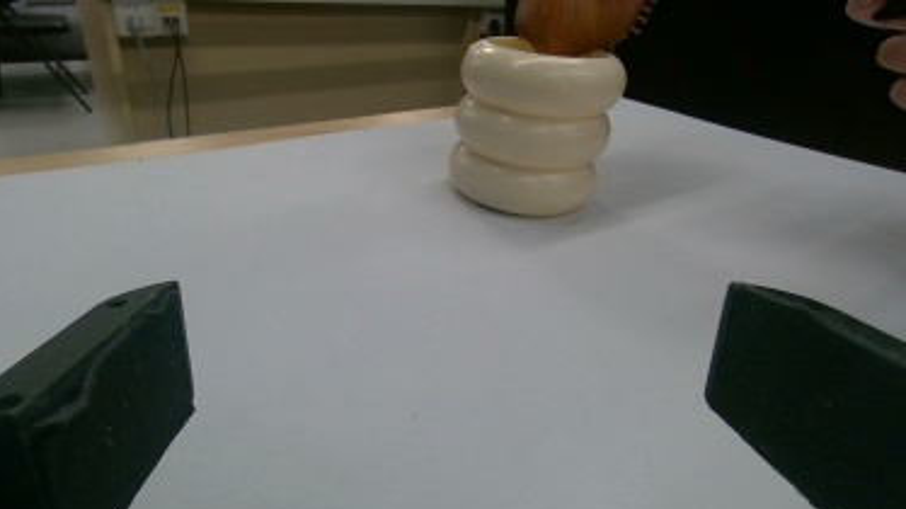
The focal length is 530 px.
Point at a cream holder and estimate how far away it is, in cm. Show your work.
Pixel: (534, 124)
Opposite edges: (521, 214), (546, 56)
Size in pixels = sqrt((546 - 521)^2 + (214 - 56)^2) = 160 px
Physical size ≈ 9.5 cm
Depth = focal length * physical size / size in pixels = 530 * 9.5 / 160 = 31.5 cm
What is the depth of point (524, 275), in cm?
29.2
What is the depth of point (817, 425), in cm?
7.3
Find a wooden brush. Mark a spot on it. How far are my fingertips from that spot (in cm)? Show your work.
Where the fingertips would meet: at (439, 300), depth ≈ 11.2 cm
Wooden brush: at (568, 27), depth ≈ 32.6 cm
Forward = object depth - fingertip depth = 32.6 - 11.2 = 21.4 cm
Right of the fingertips ≈ 9.9 cm
Down from the fingertips ≈ -16.6 cm
Distance = sqrt(forward^2 + right^2 + down^2) = sqrt(21.4^2 + 9.9^2 + (-16.6)^2) = 28.8 cm
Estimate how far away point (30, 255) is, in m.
0.28
